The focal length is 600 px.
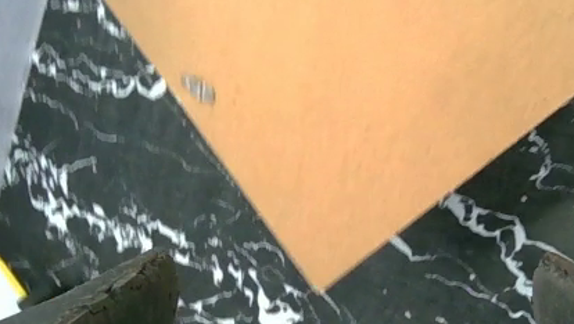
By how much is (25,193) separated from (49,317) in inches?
22.16

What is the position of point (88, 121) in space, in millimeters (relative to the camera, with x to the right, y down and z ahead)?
(-180, -37, 580)

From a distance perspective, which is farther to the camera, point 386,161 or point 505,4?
point 386,161

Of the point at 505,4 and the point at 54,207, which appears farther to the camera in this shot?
the point at 54,207

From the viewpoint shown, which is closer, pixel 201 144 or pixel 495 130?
pixel 495 130

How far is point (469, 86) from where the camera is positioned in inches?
8.26

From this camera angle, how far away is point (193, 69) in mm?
278

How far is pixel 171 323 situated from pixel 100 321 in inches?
1.64

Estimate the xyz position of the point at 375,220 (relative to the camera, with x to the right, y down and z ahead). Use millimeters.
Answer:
(37, 24, 245)

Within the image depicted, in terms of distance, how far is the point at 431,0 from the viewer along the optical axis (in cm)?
21.0

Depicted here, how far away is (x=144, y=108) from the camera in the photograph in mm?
542

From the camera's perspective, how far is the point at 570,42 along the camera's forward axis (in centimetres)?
18.6

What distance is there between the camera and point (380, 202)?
24.2 centimetres

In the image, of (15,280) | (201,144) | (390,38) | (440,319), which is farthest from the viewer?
(15,280)

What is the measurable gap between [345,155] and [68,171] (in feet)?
1.36

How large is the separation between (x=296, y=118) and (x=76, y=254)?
1.295 ft

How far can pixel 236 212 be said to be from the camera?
48.3 cm

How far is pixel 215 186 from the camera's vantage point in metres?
0.50

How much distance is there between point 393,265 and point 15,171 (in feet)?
1.36

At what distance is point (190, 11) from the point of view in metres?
0.27

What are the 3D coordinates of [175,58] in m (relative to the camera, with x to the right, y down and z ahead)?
(-0.049, -0.047, 0.284)

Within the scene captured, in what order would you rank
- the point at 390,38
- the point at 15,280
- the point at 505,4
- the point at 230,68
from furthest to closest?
the point at 15,280 > the point at 230,68 > the point at 390,38 > the point at 505,4
